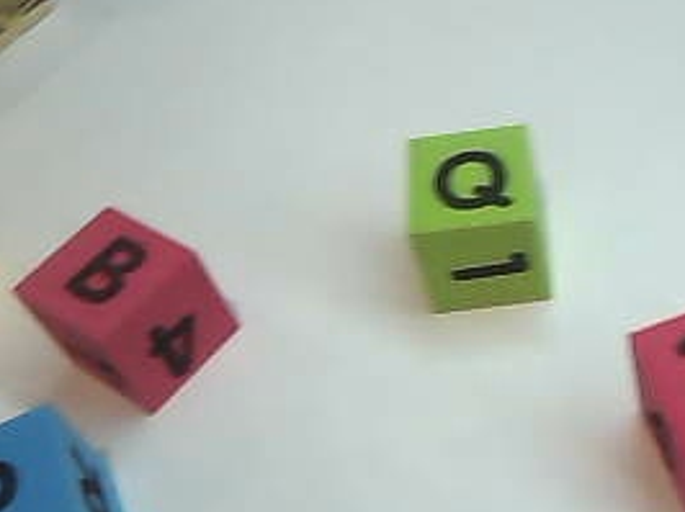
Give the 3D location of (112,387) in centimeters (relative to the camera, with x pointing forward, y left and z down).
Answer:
(49.3, 9.1, 5.3)

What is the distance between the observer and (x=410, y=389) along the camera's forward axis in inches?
18.04

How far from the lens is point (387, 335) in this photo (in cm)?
47.8

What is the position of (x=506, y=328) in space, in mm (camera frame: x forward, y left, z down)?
(465, -65, 29)

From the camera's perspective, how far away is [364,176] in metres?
0.542

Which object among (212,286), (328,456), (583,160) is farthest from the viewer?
(583,160)

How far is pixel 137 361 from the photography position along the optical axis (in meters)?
0.465

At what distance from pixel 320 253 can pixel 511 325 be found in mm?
97

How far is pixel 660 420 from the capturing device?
380 mm

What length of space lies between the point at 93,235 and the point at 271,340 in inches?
3.14

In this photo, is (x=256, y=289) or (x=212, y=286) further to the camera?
(x=256, y=289)

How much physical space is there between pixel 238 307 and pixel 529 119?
15.7cm

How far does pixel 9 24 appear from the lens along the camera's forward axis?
673 mm

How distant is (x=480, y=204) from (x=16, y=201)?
249 mm

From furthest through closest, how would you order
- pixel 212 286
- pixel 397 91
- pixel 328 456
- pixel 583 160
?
pixel 397 91
pixel 583 160
pixel 212 286
pixel 328 456

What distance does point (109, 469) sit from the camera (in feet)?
1.523

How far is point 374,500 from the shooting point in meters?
0.431

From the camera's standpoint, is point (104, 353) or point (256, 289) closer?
point (104, 353)

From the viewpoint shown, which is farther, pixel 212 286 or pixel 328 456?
pixel 212 286

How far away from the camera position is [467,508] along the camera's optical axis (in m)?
0.418

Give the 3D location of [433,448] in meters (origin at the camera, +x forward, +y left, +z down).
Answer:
(0.438, -0.034, 0.072)

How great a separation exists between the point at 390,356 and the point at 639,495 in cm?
11.9

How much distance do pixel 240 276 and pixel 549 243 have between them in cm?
13.4
